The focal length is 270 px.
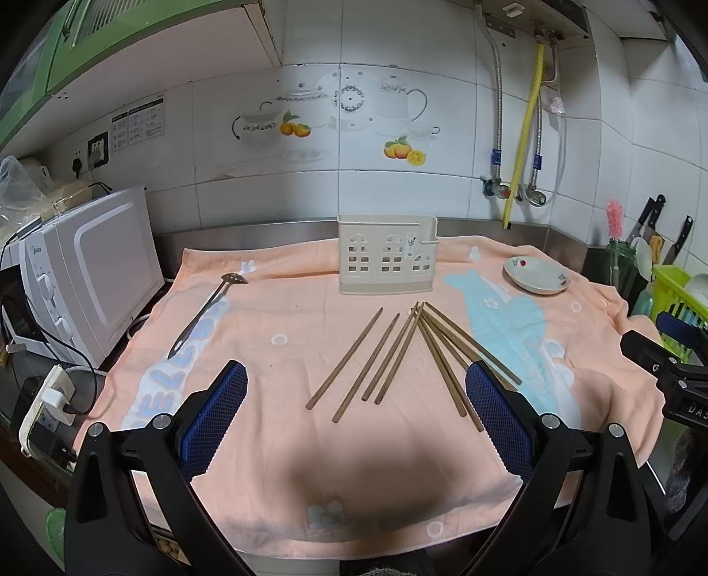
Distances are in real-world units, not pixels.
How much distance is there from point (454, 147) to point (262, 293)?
54.7cm

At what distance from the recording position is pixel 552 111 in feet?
1.670

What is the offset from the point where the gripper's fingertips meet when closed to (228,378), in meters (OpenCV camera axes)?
(-0.049, 0.000, -0.038)

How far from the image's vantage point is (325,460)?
0.773 ft

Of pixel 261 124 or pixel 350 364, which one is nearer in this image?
pixel 350 364

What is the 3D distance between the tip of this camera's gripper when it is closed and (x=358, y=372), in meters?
0.236

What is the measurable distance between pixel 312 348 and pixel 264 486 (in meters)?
0.218

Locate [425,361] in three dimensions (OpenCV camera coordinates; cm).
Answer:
(9.8, 10.7, 37.0)

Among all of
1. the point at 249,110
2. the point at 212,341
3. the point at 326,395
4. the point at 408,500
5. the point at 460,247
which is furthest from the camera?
the point at 460,247

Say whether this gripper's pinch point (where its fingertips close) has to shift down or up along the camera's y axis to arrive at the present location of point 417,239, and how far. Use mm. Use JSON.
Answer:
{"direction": "up", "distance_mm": 121}

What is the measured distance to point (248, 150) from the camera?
50.6 cm

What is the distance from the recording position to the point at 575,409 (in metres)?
0.257

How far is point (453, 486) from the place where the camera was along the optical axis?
0.205 m

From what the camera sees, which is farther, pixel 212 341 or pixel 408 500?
pixel 212 341

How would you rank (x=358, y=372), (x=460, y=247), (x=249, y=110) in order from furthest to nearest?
1. (x=460, y=247)
2. (x=249, y=110)
3. (x=358, y=372)

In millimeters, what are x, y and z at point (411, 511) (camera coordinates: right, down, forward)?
(51, 208, 185)

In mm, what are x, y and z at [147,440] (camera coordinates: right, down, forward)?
(-60, 44, 52)

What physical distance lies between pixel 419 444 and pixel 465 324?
0.251m

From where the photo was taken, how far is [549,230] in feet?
2.219

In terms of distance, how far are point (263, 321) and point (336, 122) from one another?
43.0 cm

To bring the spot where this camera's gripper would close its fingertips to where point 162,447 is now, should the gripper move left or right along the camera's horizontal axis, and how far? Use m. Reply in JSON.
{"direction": "left", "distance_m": 0.053}

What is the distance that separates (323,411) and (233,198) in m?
0.492

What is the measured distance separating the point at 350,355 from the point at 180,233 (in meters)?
0.489

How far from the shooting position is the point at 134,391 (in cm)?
27.3

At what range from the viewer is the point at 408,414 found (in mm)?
291

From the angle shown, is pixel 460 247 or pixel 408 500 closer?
pixel 408 500

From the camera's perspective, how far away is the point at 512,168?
23.56 inches
